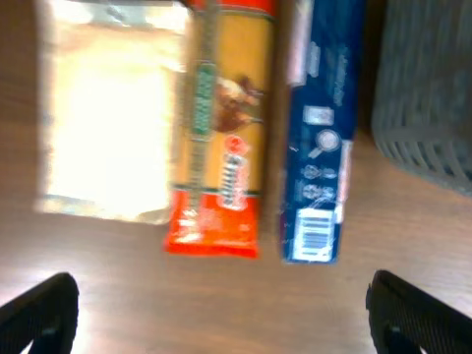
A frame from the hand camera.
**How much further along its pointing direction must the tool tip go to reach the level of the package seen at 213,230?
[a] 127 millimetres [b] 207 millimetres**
[b]

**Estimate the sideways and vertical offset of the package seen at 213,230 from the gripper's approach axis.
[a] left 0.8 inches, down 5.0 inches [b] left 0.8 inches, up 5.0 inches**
[a]

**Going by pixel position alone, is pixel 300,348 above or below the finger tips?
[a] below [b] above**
[a]

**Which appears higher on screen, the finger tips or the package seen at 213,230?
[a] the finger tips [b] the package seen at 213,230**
[b]

